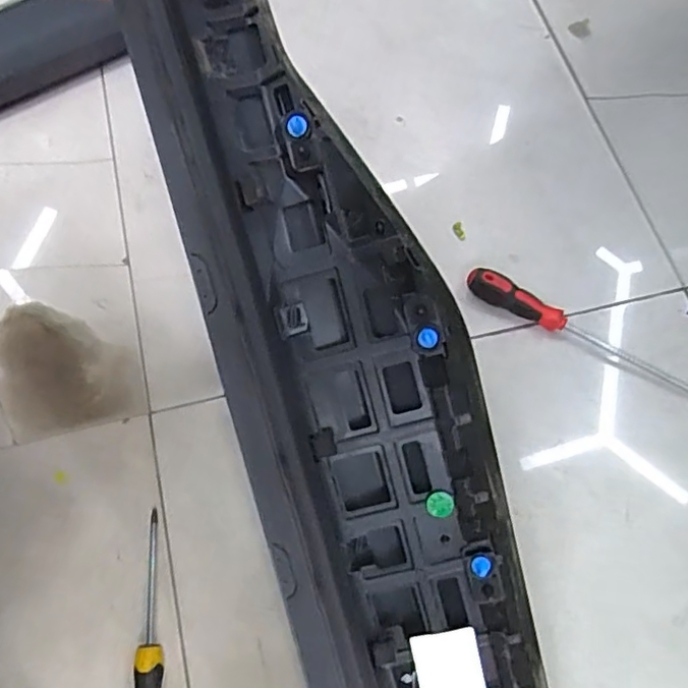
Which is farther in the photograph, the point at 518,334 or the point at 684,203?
the point at 684,203

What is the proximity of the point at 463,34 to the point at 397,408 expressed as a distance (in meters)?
0.603

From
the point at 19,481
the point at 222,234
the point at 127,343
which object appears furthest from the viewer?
the point at 127,343

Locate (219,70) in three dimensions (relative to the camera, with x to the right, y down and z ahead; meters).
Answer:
(-0.090, -0.195, 0.436)

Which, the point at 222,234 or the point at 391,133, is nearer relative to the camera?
the point at 222,234

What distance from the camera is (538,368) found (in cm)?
65.2

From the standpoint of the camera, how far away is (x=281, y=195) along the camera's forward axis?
1.466 feet

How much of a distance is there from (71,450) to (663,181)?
75.3 cm

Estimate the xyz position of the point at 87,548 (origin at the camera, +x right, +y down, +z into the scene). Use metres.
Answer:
(-0.250, 0.199, 0.570)

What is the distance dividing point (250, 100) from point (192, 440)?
0.332m

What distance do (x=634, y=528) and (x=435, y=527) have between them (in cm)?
25.2

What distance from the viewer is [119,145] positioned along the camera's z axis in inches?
30.55

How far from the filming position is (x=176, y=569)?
22.02 inches

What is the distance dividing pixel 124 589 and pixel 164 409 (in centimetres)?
17.7

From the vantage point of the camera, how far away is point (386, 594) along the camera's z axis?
46.1cm

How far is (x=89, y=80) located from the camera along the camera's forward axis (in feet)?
2.579

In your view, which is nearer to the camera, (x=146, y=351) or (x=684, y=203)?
(x=146, y=351)

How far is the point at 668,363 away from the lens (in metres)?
0.654

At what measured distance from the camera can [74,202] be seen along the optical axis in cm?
73.3

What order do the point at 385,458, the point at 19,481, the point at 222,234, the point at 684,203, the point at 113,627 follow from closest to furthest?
1. the point at 222,234
2. the point at 385,458
3. the point at 113,627
4. the point at 19,481
5. the point at 684,203

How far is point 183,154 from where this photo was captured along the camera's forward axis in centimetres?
39.9

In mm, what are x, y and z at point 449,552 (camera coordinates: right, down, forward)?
(80, 159, 453)

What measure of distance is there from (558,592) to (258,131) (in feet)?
1.576
